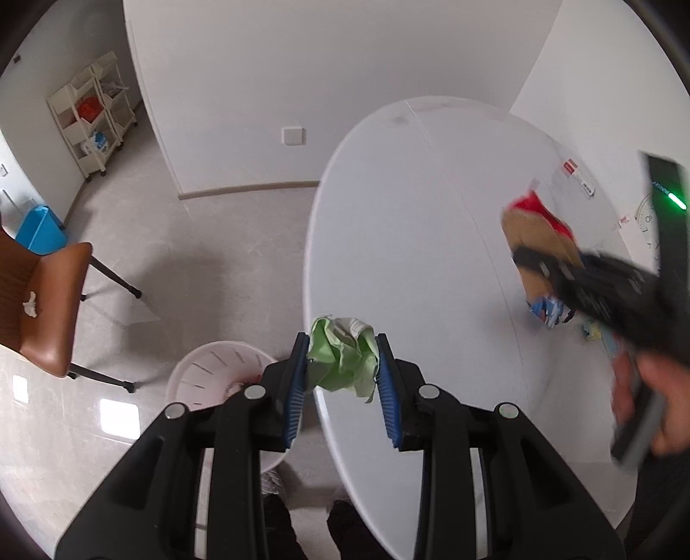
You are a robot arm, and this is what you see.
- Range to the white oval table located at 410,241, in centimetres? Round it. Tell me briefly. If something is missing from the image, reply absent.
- In camera coordinates, the white oval table located at 410,241 has a depth of 31 cm.
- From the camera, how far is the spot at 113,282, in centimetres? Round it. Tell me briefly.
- The distance from the camera to the spot at 113,282 is 96 cm.
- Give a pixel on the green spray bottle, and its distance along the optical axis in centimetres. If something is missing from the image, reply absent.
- absent
